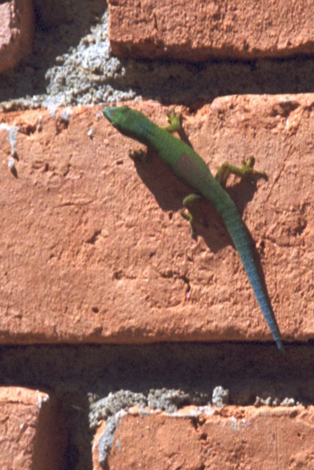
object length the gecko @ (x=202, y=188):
9.7 centimetres
